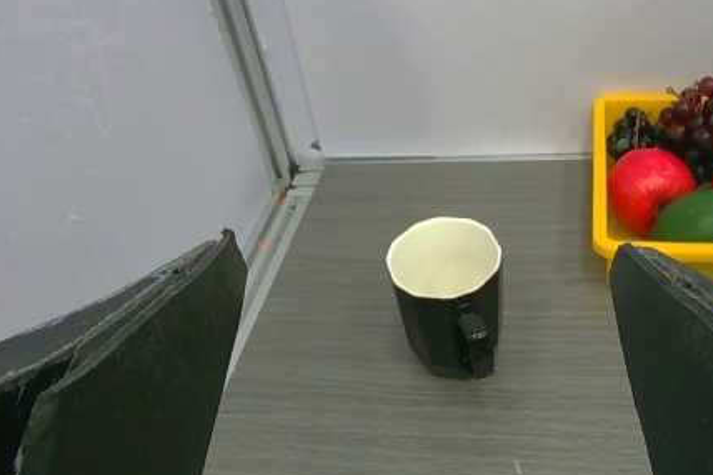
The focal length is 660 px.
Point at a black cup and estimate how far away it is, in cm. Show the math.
Location: (447, 265)
Edge pixels: (444, 217), (444, 375)
Size in pixels = 375 - 217 = 158 px
Real size ≈ 12.1 cm
Depth = focal length × real size / size in pixels = 660 × 12.1 / 158 = 50.5 cm
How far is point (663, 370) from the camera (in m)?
0.118
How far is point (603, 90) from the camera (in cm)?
70.9
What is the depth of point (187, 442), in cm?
11.4
